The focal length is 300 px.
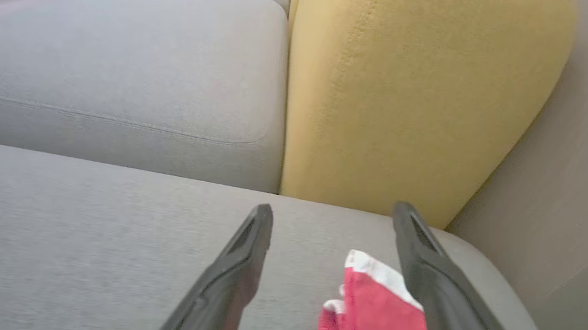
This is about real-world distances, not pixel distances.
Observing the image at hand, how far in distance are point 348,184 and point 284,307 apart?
0.774ft

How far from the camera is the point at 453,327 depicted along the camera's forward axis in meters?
0.059

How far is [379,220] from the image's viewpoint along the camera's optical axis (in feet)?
1.255

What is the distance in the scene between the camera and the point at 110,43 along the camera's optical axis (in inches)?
21.90

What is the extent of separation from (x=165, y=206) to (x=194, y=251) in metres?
0.064

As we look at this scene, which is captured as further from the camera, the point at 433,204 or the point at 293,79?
the point at 293,79

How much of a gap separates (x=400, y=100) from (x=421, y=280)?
1.035ft

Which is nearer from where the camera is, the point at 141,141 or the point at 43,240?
the point at 43,240

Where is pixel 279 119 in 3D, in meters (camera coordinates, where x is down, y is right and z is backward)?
(-0.086, -0.025, -0.586)

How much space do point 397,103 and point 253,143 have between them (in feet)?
0.794

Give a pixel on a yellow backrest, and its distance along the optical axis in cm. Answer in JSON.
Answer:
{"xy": [420, 73], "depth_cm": 33.8}

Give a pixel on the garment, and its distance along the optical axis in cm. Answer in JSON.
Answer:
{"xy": [378, 329], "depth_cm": 18.0}

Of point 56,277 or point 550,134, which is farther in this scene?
point 550,134

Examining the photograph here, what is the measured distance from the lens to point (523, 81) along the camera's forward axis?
33.9 cm

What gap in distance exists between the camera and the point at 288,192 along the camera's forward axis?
0.500 m

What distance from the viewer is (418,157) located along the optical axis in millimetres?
401

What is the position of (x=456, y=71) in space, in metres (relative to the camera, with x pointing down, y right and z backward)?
(-0.107, 0.186, -0.334)

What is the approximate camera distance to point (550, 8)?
12.17 inches

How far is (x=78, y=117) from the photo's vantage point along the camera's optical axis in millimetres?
445
